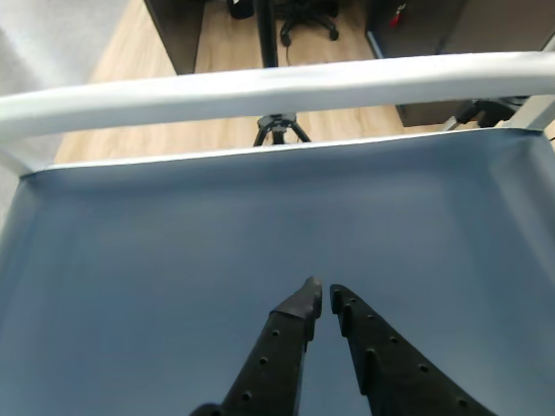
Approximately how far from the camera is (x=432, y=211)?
9.96 inches

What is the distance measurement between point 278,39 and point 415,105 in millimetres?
1024

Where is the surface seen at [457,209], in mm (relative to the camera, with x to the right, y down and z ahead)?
(186, 1, 252)

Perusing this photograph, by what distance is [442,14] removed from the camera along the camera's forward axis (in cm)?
94.4

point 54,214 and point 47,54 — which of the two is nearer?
point 54,214

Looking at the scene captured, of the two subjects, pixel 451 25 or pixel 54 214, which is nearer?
pixel 54 214

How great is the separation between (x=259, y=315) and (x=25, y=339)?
0.21m

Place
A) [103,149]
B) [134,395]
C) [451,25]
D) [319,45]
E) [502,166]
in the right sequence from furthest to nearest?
[319,45]
[103,149]
[451,25]
[502,166]
[134,395]

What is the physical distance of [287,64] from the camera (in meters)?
1.54

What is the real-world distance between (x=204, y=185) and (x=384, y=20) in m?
1.67

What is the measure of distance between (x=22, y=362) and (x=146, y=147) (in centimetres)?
117.8

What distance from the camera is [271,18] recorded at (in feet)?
1.45

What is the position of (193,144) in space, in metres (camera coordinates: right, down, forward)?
(-0.405, -0.304, 1.238)

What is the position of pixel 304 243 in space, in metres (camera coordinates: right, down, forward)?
(0.028, 0.036, 0.247)

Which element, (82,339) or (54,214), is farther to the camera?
(54,214)

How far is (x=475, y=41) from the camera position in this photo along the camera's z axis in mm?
911

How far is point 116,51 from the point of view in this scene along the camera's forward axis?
5.357 feet

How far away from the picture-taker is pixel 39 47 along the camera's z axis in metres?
1.72

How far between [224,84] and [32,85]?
2024mm

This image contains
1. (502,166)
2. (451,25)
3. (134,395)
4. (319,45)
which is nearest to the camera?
(134,395)

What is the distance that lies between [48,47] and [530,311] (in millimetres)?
2591

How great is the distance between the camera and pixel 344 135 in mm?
1235

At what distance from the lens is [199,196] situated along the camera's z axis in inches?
11.02
